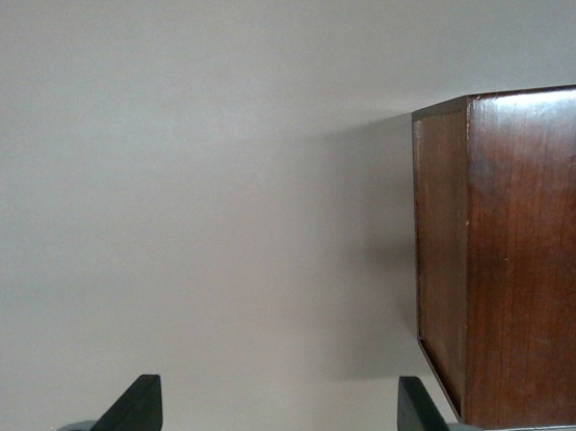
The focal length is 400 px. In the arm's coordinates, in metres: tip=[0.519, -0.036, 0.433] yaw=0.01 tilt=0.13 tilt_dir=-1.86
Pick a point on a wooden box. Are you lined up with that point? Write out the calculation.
Wooden box: at (524, 173)
Going straight down, the gripper lands at: (308, 225)
Error right in the picture: about 0.203 m
Error up in the picture: about 0.080 m
Picture right, in the arm's axes = (cos(yaw), sin(yaw)) = (cos(0.01), sin(0.01)) = (1.000, 0.010)
Picture up, in the arm's axes = (-sin(yaw), cos(yaw)) = (-0.010, 1.000)
Move = error right * picture right + error up * picture up = 0.203 * (1.000, 0.010) + 0.080 * (-0.010, 1.000) = (0.202, 0.082) m
New position = tip + move = (0.519, -0.036) + (0.202, 0.082) = (0.721, 0.046) m
Distance to move = sqrt(0.202^2 + 0.082^2) = 0.218 m
Lined up (within 0.02 m)? 0.218 >= 0.02, so no
